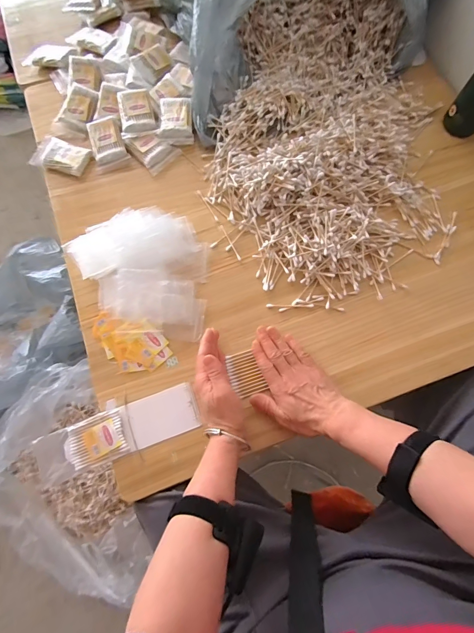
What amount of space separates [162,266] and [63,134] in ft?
1.067

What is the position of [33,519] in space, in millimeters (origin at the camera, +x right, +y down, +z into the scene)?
(-471, 470, 798)

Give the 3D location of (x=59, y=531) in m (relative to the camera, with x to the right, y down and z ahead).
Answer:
(-0.417, 0.505, 0.811)

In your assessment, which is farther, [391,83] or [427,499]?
[391,83]

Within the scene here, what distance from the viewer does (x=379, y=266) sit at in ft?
1.691

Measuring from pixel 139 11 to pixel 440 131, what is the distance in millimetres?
621

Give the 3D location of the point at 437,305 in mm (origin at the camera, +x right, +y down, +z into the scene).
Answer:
(290, -16, 494)

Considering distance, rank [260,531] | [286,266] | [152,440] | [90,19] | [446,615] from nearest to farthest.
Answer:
[446,615] → [260,531] → [152,440] → [286,266] → [90,19]

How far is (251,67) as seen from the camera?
24.76 inches

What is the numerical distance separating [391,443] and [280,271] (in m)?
0.273

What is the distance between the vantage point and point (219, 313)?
0.508 meters

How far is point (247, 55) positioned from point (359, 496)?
777 millimetres

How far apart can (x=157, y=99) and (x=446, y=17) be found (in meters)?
0.518

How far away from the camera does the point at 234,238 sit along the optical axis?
54.2 cm

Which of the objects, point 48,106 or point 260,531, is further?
point 48,106

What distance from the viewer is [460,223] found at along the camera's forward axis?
20.59 inches

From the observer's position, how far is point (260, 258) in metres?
0.530

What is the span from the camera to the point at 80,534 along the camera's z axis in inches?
32.47

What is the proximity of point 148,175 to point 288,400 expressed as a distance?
1.428 feet

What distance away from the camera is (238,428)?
0.393 metres

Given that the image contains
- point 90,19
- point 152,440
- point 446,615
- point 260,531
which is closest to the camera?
point 446,615

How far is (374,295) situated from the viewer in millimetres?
505
